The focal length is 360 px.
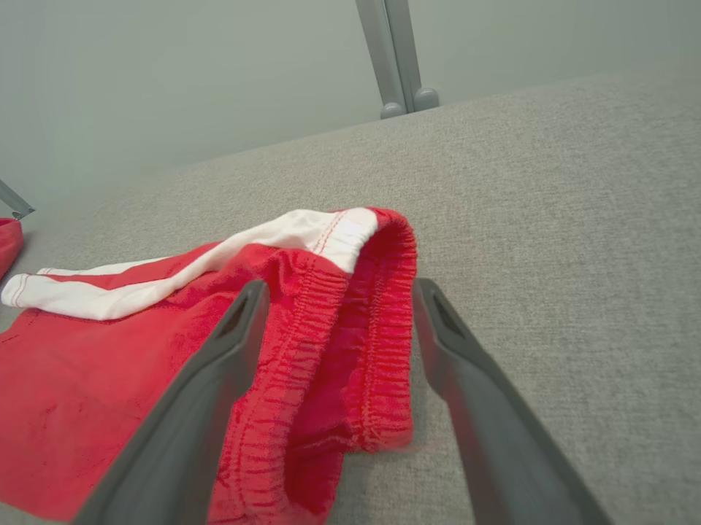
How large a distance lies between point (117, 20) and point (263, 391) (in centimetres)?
66.7

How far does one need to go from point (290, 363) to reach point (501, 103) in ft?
0.854

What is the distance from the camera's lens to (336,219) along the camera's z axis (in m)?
0.133

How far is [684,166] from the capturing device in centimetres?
17.7

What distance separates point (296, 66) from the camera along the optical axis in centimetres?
55.1

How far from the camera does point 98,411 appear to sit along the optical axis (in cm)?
15.0

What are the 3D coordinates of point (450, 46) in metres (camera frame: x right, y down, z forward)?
(0.145, -0.313, 0.523)

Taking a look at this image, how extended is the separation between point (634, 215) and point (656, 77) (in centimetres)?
14.1

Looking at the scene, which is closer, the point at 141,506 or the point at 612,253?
the point at 141,506

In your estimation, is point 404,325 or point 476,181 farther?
point 476,181

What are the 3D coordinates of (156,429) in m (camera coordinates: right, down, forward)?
(-0.033, 0.029, 0.060)

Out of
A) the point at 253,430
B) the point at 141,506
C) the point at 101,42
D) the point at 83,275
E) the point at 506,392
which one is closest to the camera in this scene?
the point at 141,506

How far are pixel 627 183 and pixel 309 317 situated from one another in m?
0.169

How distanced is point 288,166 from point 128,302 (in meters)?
0.164

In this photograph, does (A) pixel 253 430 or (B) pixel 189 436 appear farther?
(A) pixel 253 430

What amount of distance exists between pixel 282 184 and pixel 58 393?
19.2cm

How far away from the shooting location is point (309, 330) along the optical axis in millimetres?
121

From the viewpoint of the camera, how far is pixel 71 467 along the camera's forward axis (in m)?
0.154

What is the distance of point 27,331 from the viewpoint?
0.788 feet

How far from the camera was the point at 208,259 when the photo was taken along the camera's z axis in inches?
6.41

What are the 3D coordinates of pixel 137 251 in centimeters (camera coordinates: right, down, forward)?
(-17.1, -0.9, 27.9)

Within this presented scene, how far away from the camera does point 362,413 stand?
120 millimetres

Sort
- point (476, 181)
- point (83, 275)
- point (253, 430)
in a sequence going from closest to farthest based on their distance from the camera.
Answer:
1. point (253, 430)
2. point (476, 181)
3. point (83, 275)
